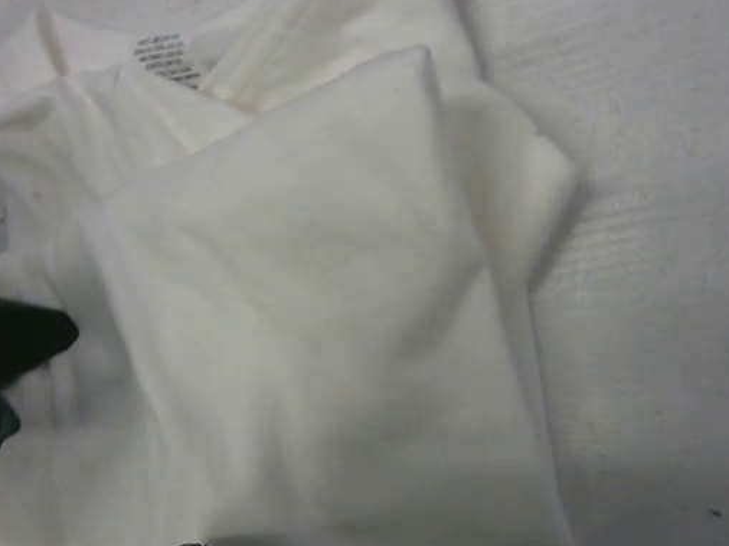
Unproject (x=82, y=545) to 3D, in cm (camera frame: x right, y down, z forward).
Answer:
(-9.6, 9.3, 19.0)

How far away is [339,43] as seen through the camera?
6.20 inches

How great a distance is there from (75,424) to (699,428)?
0.192 m

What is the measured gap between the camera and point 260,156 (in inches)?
5.79

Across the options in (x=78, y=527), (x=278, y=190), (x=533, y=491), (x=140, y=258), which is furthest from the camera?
(x=78, y=527)

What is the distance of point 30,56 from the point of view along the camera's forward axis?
0.211m

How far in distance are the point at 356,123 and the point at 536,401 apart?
7.8cm

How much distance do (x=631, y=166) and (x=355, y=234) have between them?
6.7 cm

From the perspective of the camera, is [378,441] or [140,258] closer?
[378,441]

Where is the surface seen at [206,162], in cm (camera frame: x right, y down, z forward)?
(-4.3, -3.0, 15.6)

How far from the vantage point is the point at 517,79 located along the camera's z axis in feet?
0.462

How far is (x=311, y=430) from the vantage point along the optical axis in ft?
0.447

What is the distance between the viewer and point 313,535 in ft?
0.440

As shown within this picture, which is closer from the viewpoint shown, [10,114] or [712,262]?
[712,262]

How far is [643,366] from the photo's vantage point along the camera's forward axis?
131 millimetres

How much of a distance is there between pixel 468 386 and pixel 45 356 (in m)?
0.149

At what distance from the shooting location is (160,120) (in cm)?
18.3

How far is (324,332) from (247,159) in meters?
0.050

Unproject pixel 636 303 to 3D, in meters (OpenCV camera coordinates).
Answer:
(0.064, 0.007, 0.131)

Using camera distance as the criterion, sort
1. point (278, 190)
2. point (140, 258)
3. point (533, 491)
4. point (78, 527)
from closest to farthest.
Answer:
point (533, 491) < point (278, 190) < point (140, 258) < point (78, 527)

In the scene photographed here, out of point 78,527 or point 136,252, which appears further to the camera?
point 78,527

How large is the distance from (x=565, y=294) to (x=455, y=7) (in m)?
0.078

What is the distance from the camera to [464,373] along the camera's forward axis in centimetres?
13.1
